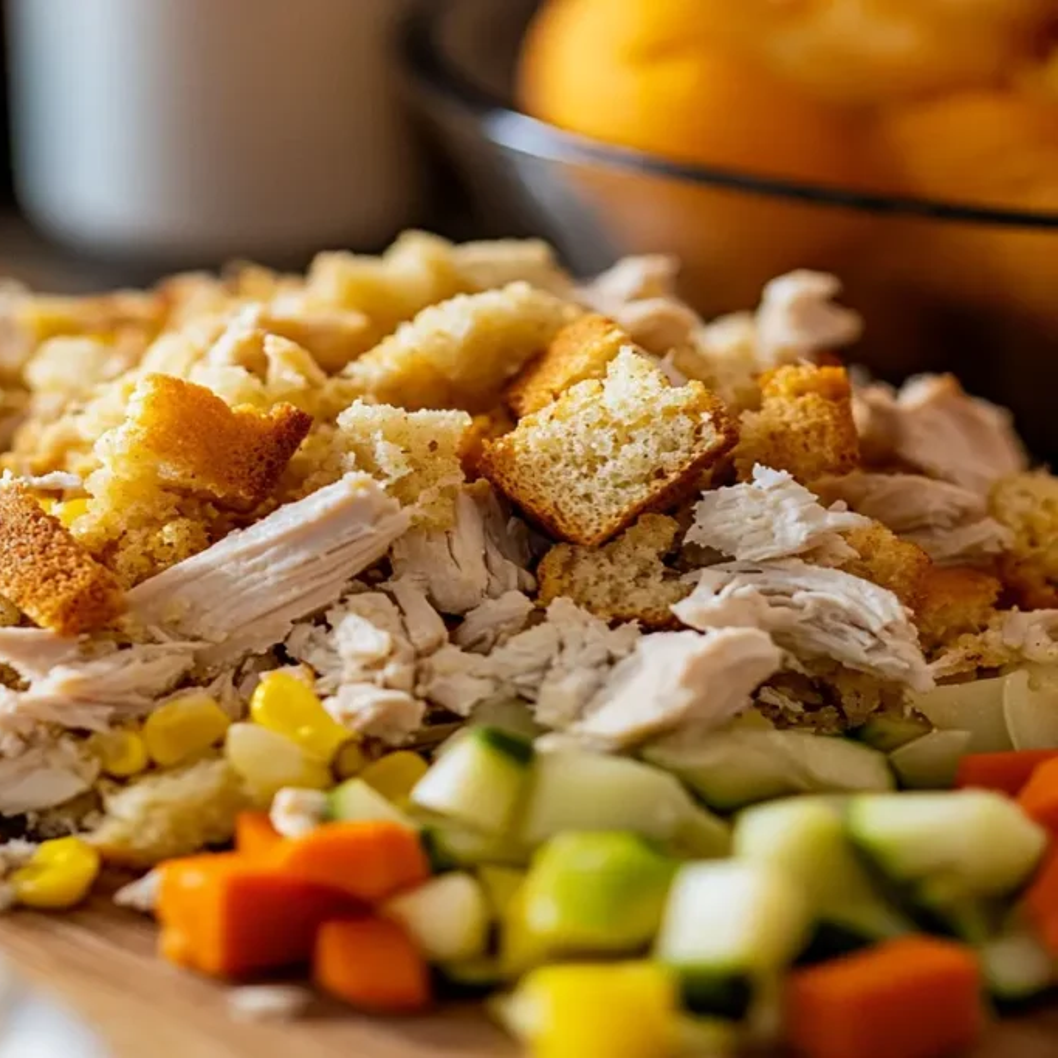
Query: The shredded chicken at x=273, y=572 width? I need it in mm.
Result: 11 millimetres
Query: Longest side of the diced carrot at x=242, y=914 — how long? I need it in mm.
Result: 20 millimetres
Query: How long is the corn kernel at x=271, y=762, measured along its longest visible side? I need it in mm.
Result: 11 millimetres
